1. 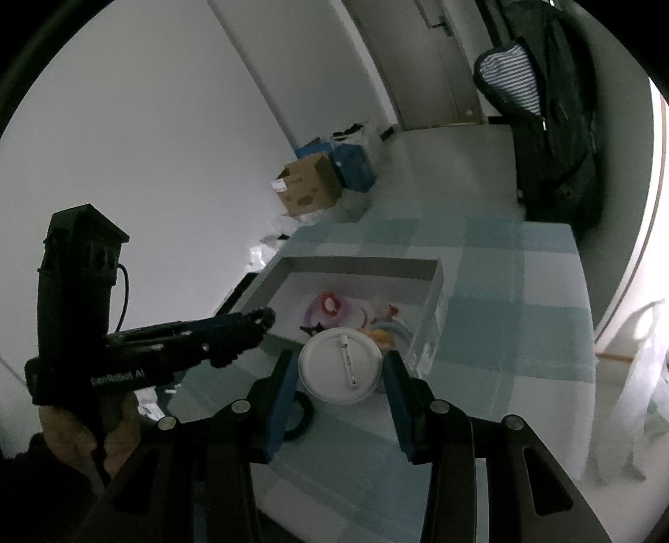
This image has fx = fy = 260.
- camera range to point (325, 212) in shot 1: 115.7 centimetres
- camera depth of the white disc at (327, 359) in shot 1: 12.7 centimetres
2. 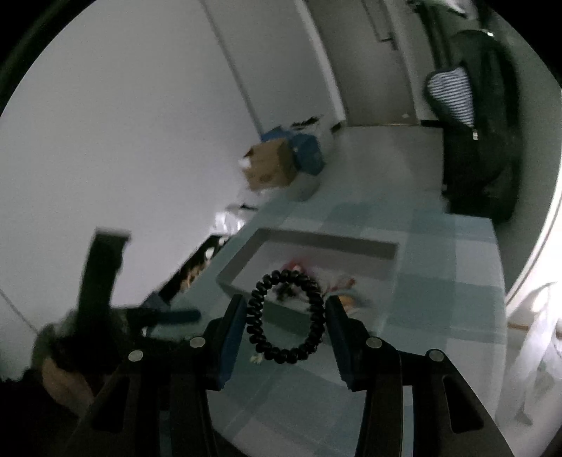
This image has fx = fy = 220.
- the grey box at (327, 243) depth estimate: 24.3 centimetres
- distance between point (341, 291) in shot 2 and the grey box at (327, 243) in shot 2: 5.7 centimetres
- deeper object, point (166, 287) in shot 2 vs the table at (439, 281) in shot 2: point (166, 287) in shot 2
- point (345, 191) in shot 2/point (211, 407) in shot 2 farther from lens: point (345, 191) in shot 2
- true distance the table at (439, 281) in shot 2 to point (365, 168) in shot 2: 130.1 centimetres
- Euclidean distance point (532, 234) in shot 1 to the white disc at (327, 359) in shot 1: 27.7 centimetres
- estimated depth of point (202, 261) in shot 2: 106.4 centimetres
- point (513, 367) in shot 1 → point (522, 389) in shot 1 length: 2.0 centimetres
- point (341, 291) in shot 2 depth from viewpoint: 23.2 centimetres
